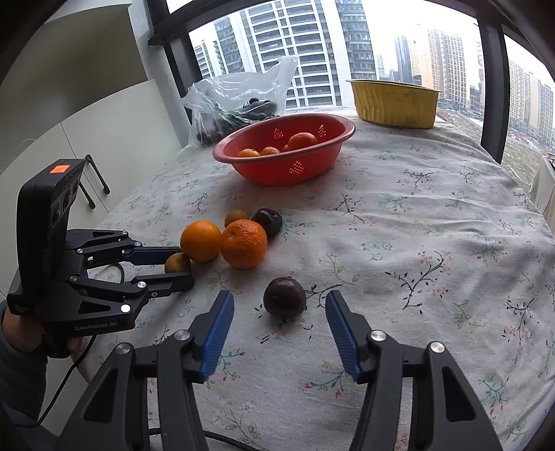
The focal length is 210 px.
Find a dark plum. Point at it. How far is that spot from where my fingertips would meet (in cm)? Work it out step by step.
Where the fingertips would meet: pixel (280, 299), depth ≈ 12.9 cm
Dark plum: pixel (284, 296), depth ≈ 13.0 cm
Forward = object depth - fingertip depth = 13.0 - 12.9 = 0.1 cm
Right of the fingertips ≈ 0.3 cm
Down from the fingertips ≈ -0.2 cm
Distance = √(forward² + right² + down²) = √(0.1² + 0.3² + (-0.2)²) = 0.4 cm
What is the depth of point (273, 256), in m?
0.180
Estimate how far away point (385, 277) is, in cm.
14.0
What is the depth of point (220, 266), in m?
0.186
